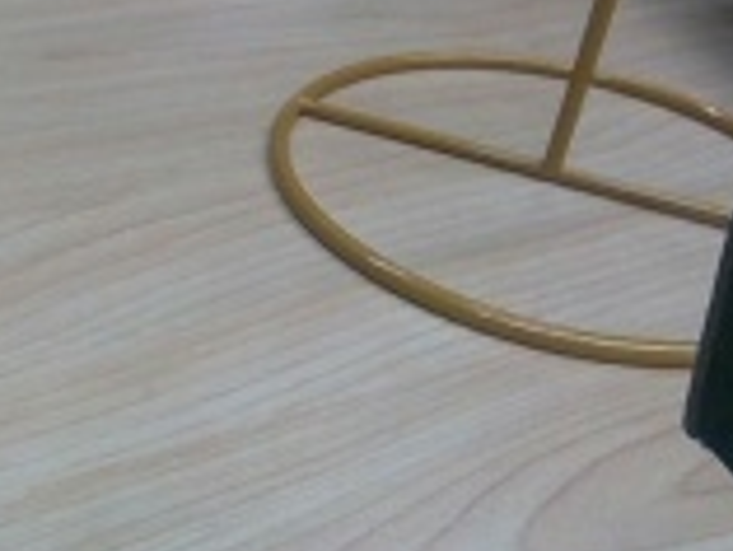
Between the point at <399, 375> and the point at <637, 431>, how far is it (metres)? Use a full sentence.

The point at <637, 431> and the point at <399, 375> are 0.048 m apart.

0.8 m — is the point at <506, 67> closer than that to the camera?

Yes

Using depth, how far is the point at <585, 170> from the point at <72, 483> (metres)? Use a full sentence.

A string stretched from the point at <585, 170> to the point at <72, 483> would measure 0.190 m.

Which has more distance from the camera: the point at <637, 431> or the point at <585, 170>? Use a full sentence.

Of the point at <585, 170> and the point at <637, 431>, the more distant from the viewpoint is the point at <585, 170>.

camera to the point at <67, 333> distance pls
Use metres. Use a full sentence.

The depth of the point at <67, 333> is 0.218 m.

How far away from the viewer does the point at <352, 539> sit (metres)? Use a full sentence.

The distance between the lens and the point at <352, 539> is 0.189 m.

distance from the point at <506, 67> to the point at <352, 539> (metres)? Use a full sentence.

A straight line from the point at <506, 67> to the point at <352, 539> would be 0.224 m long.

